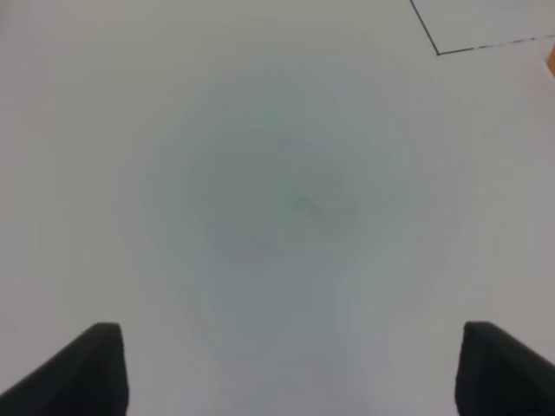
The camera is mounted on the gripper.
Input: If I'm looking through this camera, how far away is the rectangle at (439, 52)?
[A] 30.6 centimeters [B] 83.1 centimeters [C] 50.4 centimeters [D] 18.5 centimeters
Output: C
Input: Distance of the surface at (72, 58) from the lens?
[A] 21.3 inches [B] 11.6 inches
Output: A
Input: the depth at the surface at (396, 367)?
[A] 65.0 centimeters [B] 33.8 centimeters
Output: B
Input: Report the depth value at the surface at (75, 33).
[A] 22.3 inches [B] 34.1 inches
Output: A
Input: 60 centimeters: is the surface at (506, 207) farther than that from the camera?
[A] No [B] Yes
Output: A
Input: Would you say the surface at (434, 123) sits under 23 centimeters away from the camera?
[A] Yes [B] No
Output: B
